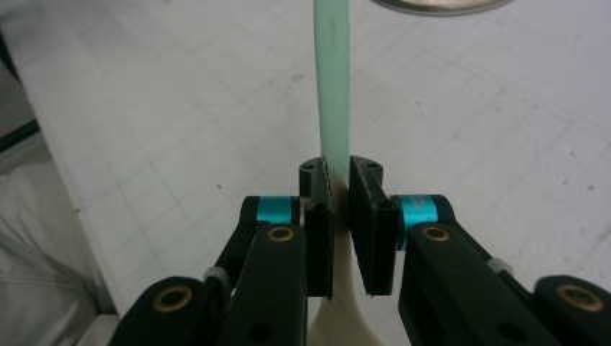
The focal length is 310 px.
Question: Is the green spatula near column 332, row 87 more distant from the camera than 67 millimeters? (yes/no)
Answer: Yes.

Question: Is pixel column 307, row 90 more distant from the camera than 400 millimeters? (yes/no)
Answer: No.

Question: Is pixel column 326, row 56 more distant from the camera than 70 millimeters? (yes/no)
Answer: Yes.

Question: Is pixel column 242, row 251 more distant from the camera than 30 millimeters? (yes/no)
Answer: Yes.

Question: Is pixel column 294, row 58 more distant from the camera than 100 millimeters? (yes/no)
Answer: Yes.

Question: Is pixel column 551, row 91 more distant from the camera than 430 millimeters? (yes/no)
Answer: No.

